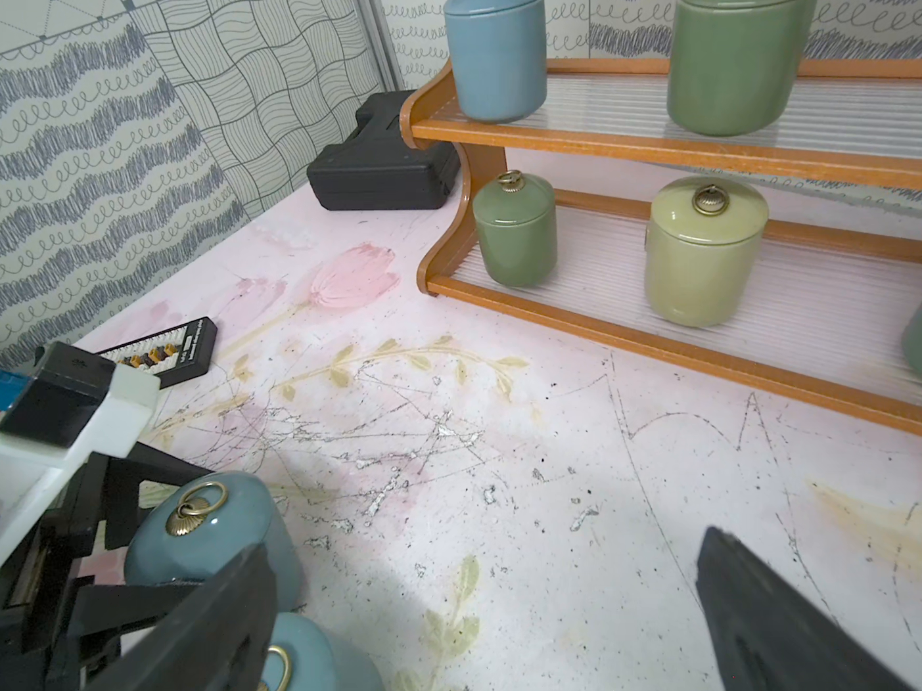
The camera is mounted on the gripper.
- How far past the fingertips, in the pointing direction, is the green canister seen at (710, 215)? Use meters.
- 0.245 meters
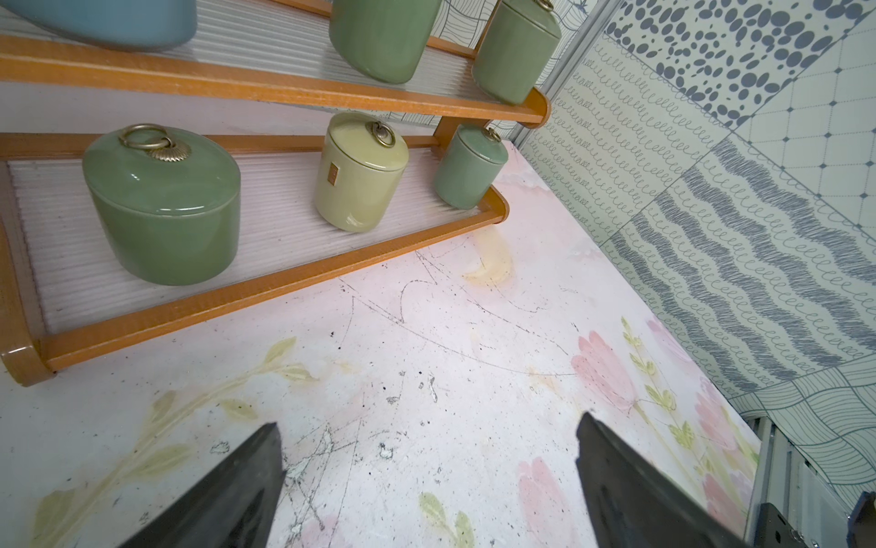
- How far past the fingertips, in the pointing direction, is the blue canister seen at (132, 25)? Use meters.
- 0.099 meters
